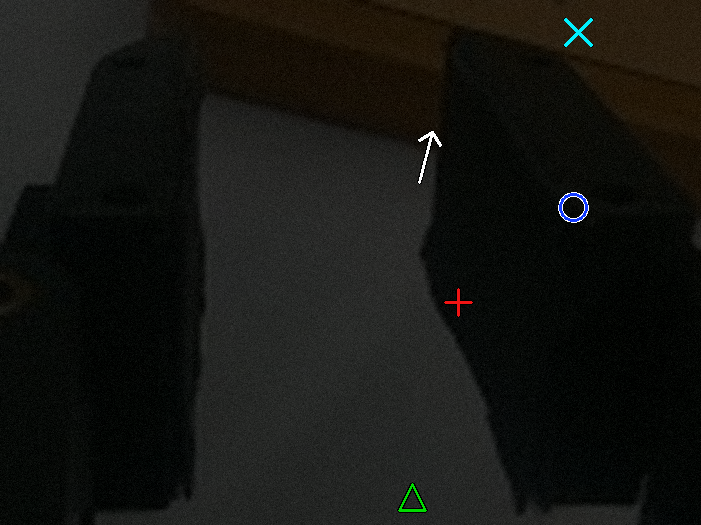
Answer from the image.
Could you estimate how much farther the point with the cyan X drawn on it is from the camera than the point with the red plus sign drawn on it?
6.0 centimeters.
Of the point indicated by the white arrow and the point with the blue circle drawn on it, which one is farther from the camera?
The point indicated by the white arrow.
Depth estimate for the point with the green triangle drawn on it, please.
15.0 centimeters.
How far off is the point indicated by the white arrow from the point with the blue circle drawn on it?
9.0 centimeters.
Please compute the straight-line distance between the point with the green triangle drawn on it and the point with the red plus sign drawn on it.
5.2 centimeters.
